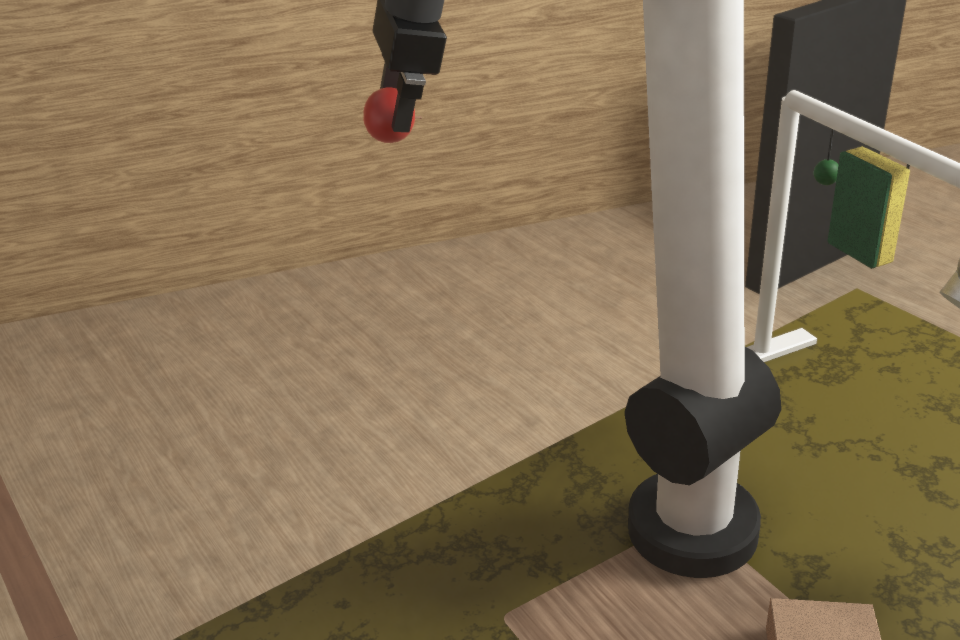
the ball at [826, 172] depth value = 1.137 meters
the sponge at [868, 206] depth value = 1.066 meters
pixel [839, 245] depth value = 1.124 meters
